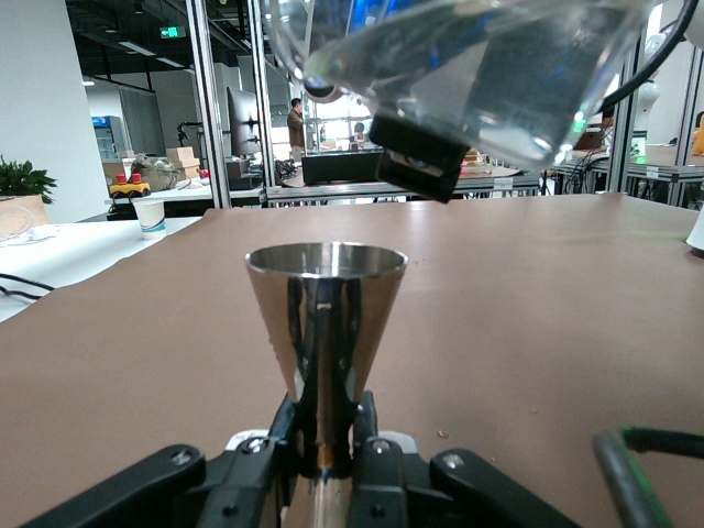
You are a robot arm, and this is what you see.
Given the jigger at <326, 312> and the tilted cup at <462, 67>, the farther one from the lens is the tilted cup.
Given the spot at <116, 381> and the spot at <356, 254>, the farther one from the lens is the spot at <116, 381>.
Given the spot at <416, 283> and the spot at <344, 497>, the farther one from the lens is the spot at <416, 283>.
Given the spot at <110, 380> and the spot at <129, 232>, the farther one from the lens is the spot at <129, 232>.
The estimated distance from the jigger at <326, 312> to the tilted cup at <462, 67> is 12 cm.
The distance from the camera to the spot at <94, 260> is 82 cm.
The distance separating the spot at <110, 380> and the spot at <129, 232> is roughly 81 cm.
